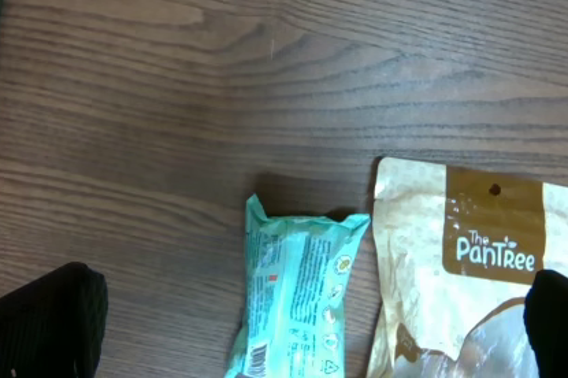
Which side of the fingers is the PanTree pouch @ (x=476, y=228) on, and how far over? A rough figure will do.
Right 103 mm.
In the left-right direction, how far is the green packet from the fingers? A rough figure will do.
Left 7 mm.
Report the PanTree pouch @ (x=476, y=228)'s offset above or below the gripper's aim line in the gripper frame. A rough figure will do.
Down 102 mm.
